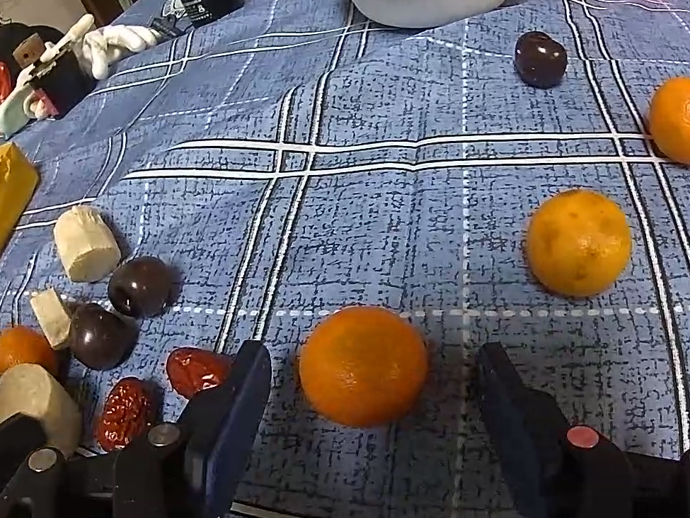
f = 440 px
If a robot asked for the rightmost of the red date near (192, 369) and the small orange near (361, 363) picked the red date, did it make a mistake? Return JSON.
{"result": "yes"}
If a robot correctly reported which side of the red date the small orange near (361, 363) is on, what did it report, left or right? Return JSON.
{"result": "right"}
